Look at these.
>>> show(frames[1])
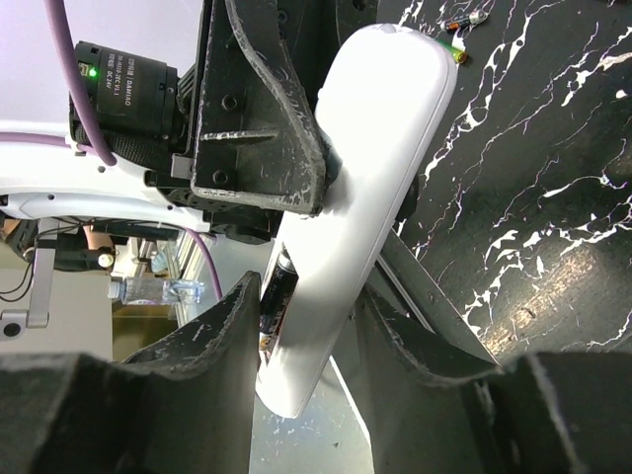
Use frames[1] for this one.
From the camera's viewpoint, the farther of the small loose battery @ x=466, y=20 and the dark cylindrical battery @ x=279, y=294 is the small loose battery.
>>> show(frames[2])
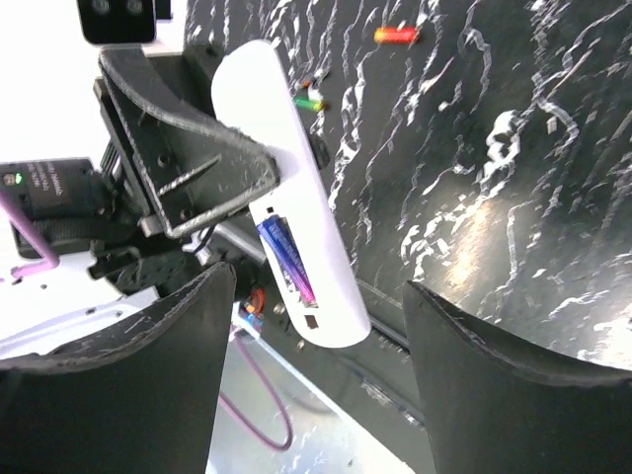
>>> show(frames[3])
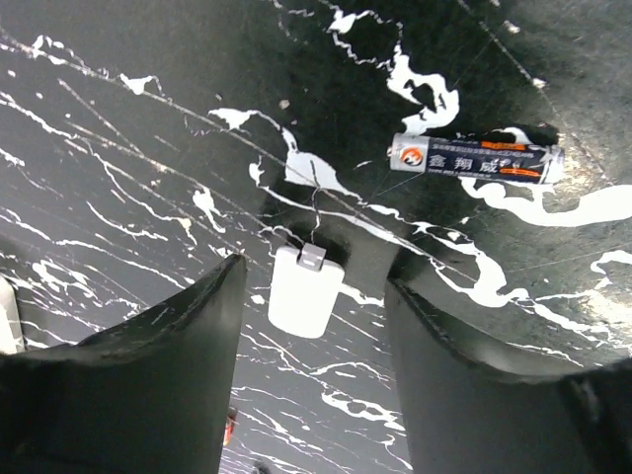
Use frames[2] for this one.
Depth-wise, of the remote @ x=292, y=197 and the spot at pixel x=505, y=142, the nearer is the remote @ x=292, y=197.
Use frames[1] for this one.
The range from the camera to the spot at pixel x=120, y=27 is 22.0in.
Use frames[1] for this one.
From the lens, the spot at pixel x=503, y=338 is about 11.9in away.
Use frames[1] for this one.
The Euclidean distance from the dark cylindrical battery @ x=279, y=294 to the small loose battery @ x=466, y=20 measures 13.7in.
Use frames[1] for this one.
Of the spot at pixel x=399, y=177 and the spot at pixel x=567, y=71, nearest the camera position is the spot at pixel x=399, y=177.
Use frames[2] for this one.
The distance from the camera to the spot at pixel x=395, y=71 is 14.6in.
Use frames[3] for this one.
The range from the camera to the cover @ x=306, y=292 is 6.2in.
